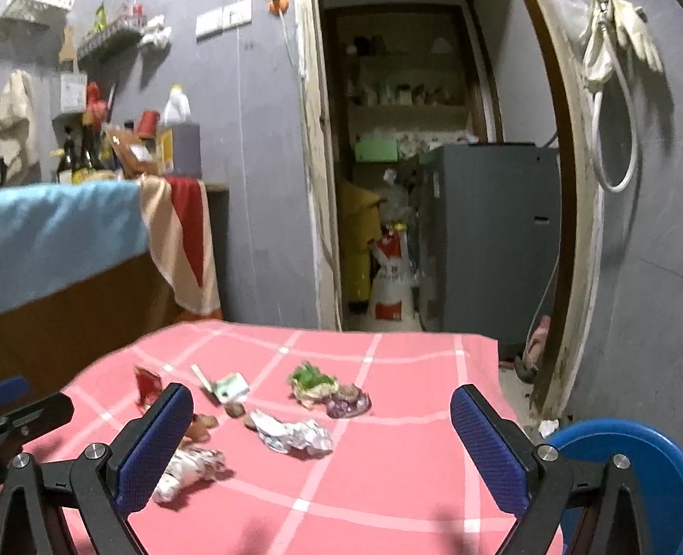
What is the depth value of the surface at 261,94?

The surface at 261,94 sits about 64.7 centimeters away.

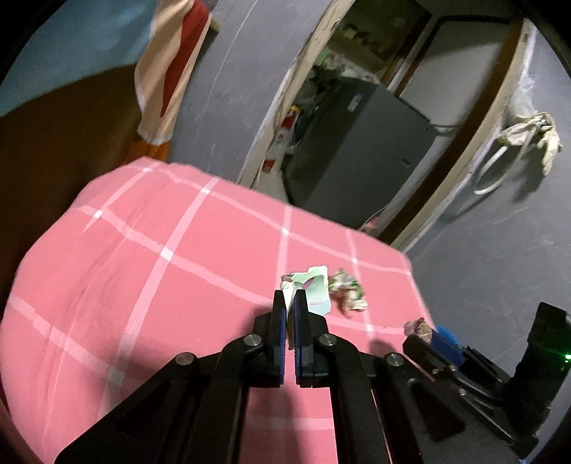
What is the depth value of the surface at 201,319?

The surface at 201,319 sits about 14.2 centimeters away.

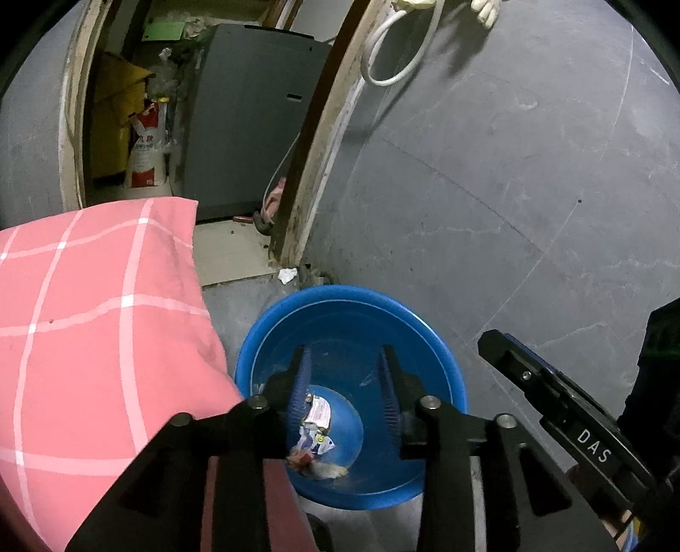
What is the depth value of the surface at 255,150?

The surface at 255,150 sits about 91.6 centimeters away.

